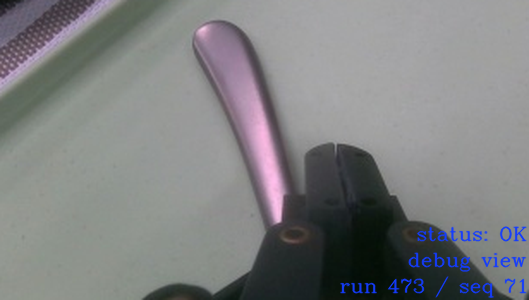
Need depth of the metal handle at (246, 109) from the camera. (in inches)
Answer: 4.8 in.
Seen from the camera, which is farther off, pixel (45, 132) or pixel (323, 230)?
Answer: Pixel (45, 132).
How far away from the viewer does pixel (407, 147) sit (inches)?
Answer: 4.6 in.
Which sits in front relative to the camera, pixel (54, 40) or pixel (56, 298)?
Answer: Pixel (56, 298).
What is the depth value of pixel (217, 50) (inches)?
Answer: 5.1 in.
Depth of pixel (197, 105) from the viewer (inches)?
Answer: 5.0 in.
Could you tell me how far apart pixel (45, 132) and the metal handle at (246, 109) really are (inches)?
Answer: 2.6 in.
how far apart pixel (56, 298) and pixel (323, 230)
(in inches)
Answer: 3.3 in.
